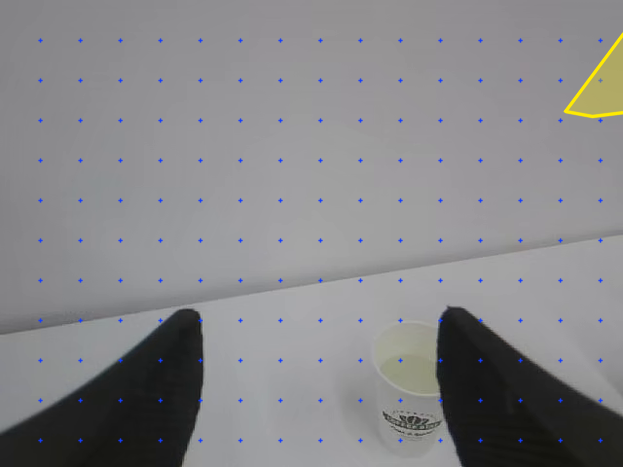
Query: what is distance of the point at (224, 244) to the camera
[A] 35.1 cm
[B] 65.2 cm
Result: B
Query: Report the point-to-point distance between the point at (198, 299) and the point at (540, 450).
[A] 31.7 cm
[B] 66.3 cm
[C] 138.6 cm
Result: B
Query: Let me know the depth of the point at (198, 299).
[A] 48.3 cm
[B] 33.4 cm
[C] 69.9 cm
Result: C
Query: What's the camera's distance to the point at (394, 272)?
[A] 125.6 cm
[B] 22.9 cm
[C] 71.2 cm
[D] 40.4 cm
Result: C
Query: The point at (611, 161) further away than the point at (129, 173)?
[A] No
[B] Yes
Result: B
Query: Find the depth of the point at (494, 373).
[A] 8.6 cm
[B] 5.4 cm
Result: A
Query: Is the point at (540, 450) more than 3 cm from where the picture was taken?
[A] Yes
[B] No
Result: A
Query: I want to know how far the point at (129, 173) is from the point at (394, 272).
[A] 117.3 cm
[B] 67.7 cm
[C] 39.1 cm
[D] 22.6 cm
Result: C
